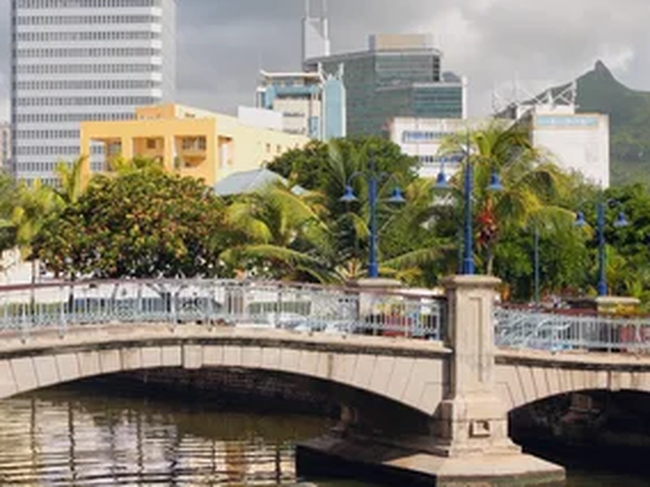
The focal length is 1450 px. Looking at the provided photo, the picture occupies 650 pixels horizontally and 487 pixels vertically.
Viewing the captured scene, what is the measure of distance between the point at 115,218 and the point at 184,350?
21.2 meters

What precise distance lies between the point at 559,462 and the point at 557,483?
20.0 ft

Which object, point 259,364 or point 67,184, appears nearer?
point 259,364

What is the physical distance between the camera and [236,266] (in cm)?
5071

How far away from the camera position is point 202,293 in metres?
30.9

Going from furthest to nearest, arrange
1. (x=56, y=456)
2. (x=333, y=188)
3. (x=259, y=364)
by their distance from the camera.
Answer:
(x=333, y=188) > (x=56, y=456) > (x=259, y=364)

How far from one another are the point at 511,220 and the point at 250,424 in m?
10.8

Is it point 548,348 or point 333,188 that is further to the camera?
point 333,188

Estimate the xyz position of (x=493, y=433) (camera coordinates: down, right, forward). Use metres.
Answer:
(4.16, 3.67, 31.86)

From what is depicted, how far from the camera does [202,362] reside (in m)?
30.2

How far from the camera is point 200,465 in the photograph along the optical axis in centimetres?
3697

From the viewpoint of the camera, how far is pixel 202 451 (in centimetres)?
3984

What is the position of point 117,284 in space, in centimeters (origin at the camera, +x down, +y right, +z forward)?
(86, -434, 3012)

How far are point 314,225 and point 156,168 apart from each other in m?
11.9

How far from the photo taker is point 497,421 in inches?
1256

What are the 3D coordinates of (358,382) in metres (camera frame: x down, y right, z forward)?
(2.99, 0.71, 31.07)

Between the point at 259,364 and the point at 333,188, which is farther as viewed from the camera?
the point at 333,188

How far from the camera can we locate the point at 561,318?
35.0 m

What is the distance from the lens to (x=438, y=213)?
1859 inches

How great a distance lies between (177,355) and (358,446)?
6330 mm

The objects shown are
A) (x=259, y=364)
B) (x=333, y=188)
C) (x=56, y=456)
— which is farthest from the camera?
(x=333, y=188)

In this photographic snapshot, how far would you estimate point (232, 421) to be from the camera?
157 feet

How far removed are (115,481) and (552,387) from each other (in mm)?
10397
